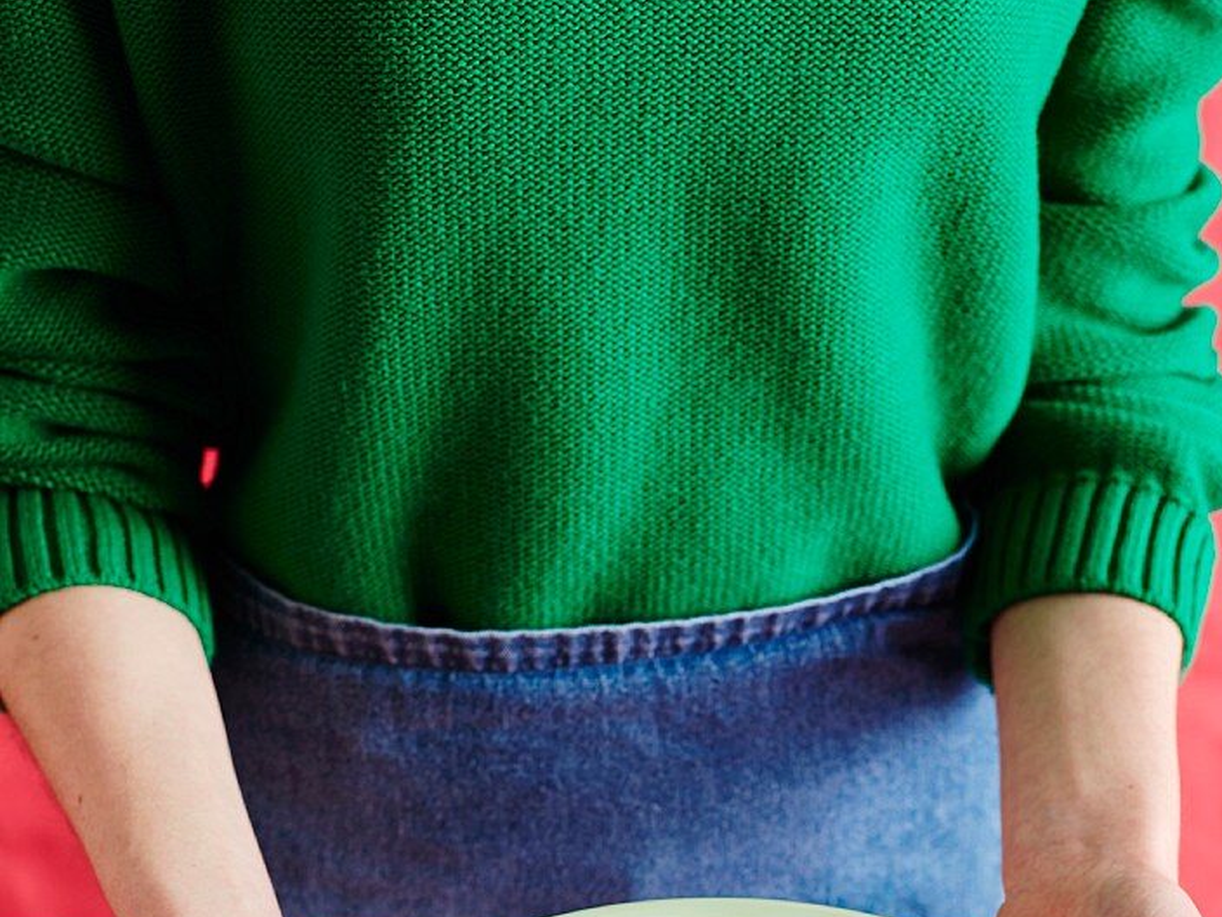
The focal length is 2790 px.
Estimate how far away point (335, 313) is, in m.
0.993
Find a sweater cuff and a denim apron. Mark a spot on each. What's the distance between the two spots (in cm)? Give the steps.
Sweater cuff: at (1087, 553), depth ≈ 105.2 cm
Denim apron: at (615, 759), depth ≈ 112.8 cm
Offset in the image plane ≈ 19.6 cm
Depth offset = 112.8 - 105.2 = 7.6 cm
Total distance = sqrt(offset in the image plane^2 + depth offset^2) = sqrt(19.6^2 + 7.6^2) = 21.0 cm
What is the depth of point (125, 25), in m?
0.944
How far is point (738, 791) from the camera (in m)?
1.152
